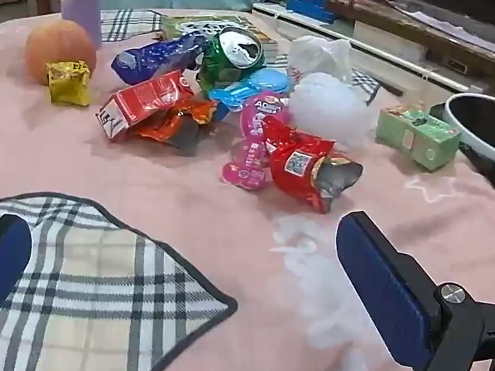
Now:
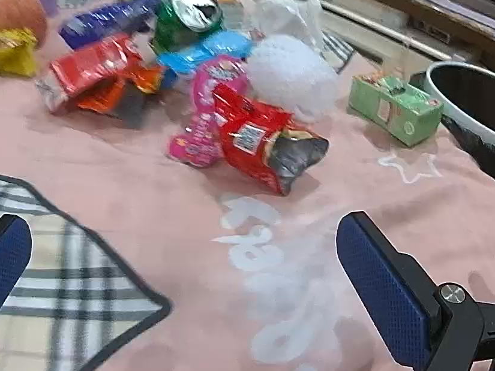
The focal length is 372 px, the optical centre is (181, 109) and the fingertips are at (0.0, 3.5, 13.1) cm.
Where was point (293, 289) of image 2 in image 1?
[338, 290]
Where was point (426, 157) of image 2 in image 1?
[447, 180]
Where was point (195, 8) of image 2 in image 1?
[239, 47]
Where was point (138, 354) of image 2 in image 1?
[209, 346]
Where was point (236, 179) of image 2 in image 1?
[283, 200]
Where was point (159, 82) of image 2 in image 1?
[212, 114]
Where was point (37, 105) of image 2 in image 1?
[97, 132]
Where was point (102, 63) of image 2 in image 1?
[159, 96]
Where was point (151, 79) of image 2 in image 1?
[206, 112]
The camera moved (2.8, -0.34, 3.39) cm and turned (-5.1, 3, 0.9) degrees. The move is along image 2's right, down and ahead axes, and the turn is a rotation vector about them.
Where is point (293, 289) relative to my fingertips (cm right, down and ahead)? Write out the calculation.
Same point in image 1: (338, 290)
Lens distortion: too large to triangulate
Depth by eye ≈ 17.2 cm
Right of the camera ≈ 5.9 cm
Down from the camera ≈ 9.4 cm
From the fingertips = (right, down, depth) - fingertips = (5.9, 9.4, 17.2) - (0.0, 3.5, 13.1) = (5.9, 5.9, 4.1) cm
Is that point where the fingertips would close? no
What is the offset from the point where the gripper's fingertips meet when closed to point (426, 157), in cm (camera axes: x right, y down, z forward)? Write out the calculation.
Same point in image 1: (447, 180)
Lens distortion: too large to triangulate
Depth by eye ≈ 26.1 cm
Right of the camera ≈ 20.7 cm
Down from the camera ≈ 4.1 cm
From the fingertips = (right, down, depth) - fingertips = (20.7, 4.1, 26.1) - (0.0, 3.5, 13.1) = (20.7, 0.6, 13.0) cm
Is that point where the fingertips would close? no
